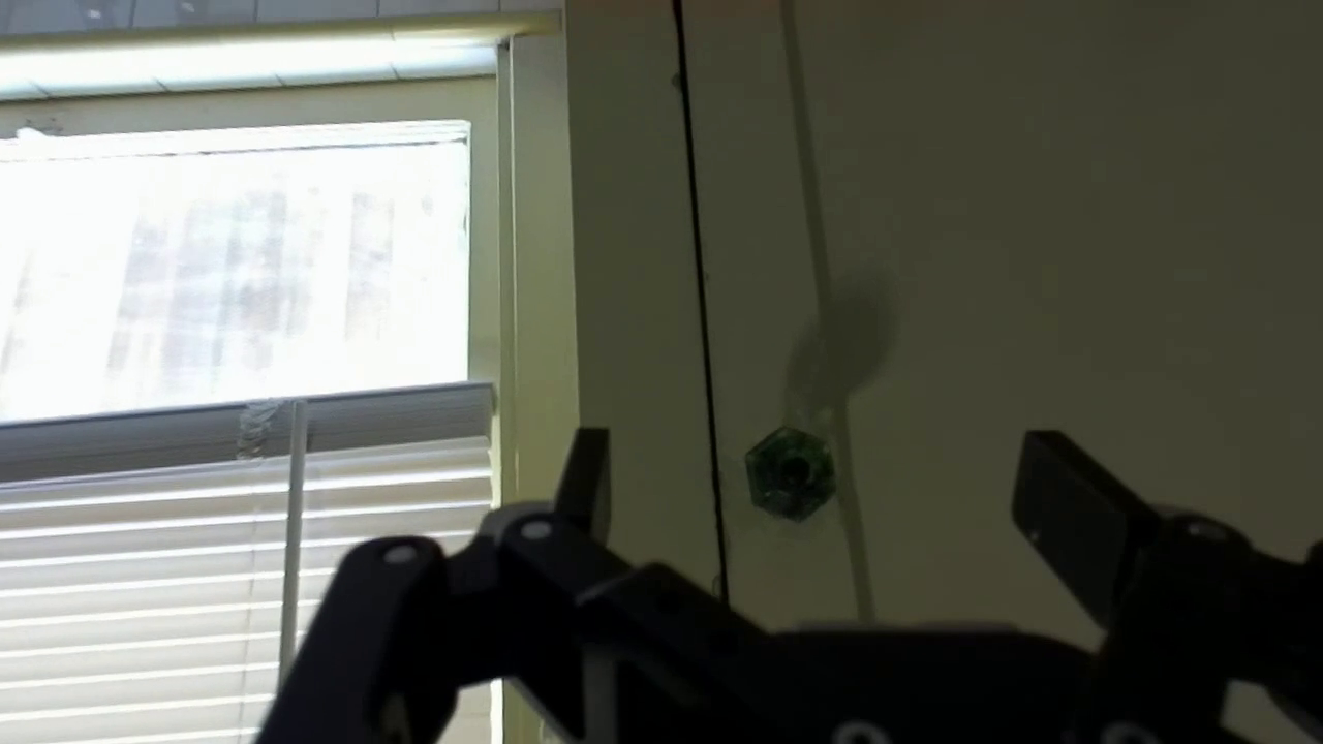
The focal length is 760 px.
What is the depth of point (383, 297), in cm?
68.3
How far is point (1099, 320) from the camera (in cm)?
28.5
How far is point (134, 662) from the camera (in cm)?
54.9
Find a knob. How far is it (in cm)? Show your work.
Pixel: (791, 473)
Opposite edges: (787, 426), (793, 519)
Span in the image = √((793 − 787)² + (519 − 426)²) = 93 px
Physical span ≈ 2.9 cm
Distance from the camera = focal length × physical span ÷ span in the image = 760 × 2.9 ÷ 93 = 23.7 cm
